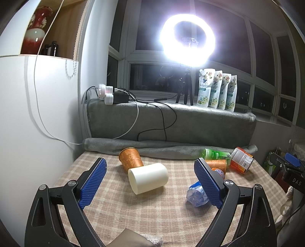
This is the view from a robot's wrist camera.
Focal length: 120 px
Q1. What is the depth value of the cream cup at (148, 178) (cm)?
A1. 27.1 cm

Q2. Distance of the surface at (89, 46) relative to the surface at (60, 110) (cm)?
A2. 34.9 cm

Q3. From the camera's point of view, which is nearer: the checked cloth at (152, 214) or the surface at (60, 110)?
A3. the checked cloth at (152, 214)

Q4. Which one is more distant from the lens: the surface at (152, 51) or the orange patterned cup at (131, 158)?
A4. the surface at (152, 51)

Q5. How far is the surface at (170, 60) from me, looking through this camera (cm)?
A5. 103.7 cm

